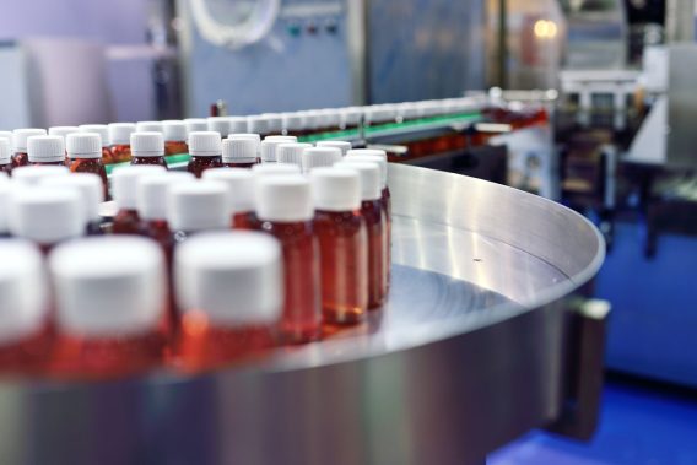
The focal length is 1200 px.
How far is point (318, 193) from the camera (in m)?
0.675
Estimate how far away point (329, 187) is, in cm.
67.1
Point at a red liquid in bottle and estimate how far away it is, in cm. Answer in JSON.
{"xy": [342, 265], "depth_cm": 69.9}
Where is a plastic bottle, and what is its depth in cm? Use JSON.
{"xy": [297, 252], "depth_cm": 65.2}
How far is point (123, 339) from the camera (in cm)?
53.8
